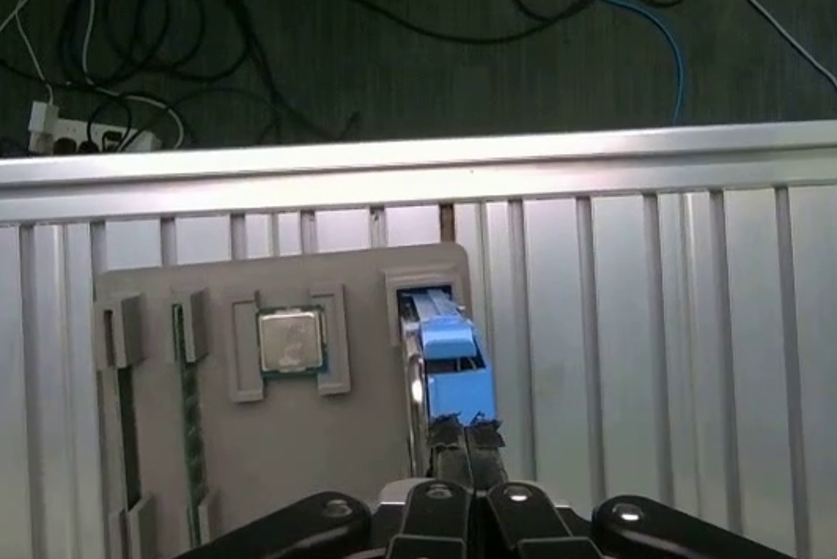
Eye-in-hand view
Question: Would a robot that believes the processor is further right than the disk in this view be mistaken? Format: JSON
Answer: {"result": "yes"}

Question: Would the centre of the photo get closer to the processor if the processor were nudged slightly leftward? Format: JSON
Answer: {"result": "no"}

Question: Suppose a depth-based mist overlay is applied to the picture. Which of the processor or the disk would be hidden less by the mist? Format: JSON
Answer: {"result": "the disk"}

